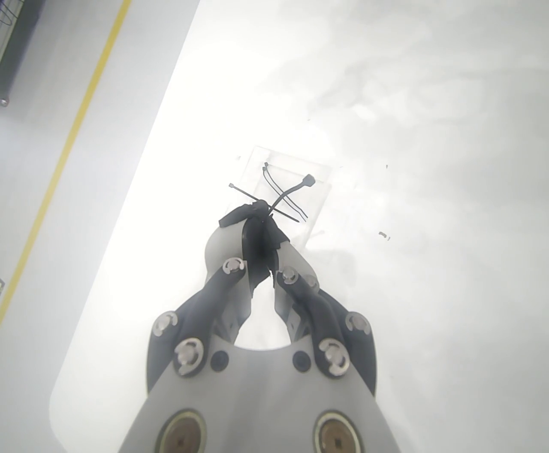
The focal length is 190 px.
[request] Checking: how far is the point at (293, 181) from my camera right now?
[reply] The point at (293, 181) has a depth from the camera of 247 mm.
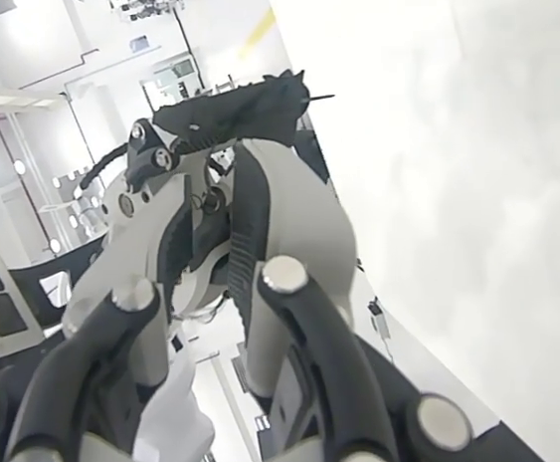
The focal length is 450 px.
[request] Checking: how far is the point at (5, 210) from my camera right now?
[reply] The point at (5, 210) has a depth from the camera of 5434 mm.
